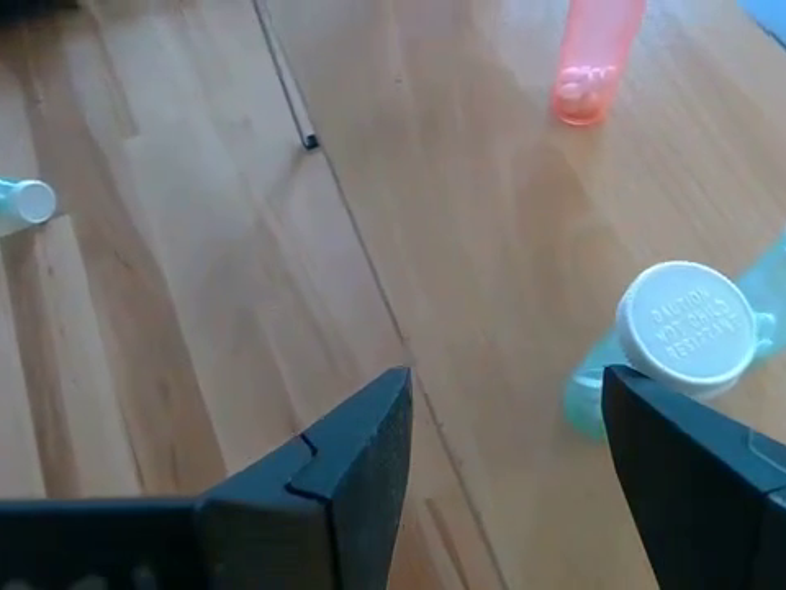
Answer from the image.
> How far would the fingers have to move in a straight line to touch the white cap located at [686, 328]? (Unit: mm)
Approximately 35 mm
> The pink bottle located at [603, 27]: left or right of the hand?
Right
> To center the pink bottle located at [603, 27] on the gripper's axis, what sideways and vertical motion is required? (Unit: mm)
33 mm right / 76 mm up
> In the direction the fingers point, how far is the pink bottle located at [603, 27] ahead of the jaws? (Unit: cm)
Approximately 9.1 cm
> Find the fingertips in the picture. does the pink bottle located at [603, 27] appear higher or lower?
Higher
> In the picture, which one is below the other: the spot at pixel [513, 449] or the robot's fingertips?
The spot at pixel [513, 449]
